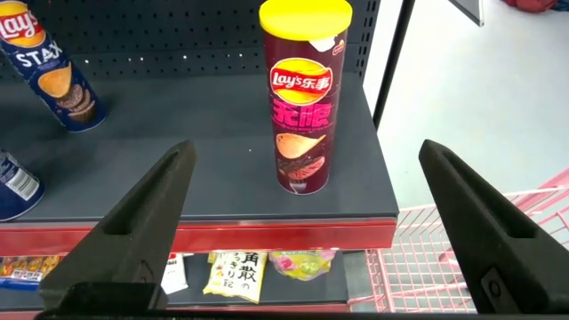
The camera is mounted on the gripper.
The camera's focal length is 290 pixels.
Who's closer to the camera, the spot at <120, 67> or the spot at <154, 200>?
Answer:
The spot at <154, 200>.
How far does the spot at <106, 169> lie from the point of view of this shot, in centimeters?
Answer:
About 39.8 cm.
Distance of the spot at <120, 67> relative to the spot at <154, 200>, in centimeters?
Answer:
About 53.3 cm.
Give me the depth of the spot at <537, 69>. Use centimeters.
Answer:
About 203.2 cm.
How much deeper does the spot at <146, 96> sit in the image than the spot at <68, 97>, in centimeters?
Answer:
About 10.0 cm.
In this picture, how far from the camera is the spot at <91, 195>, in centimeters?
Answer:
About 37.0 cm.
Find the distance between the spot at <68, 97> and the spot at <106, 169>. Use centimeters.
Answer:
About 11.6 cm.
